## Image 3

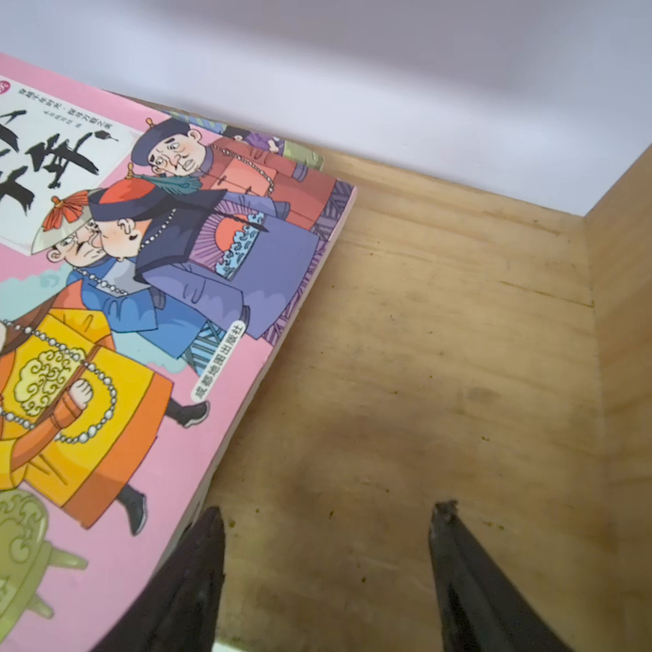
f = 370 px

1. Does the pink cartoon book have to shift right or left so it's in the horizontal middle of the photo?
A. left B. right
B.
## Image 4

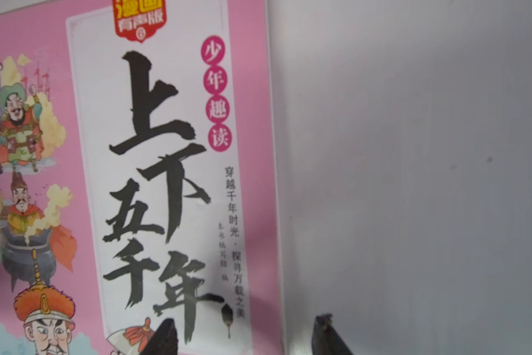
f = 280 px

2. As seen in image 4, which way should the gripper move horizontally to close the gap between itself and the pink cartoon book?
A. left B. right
A.
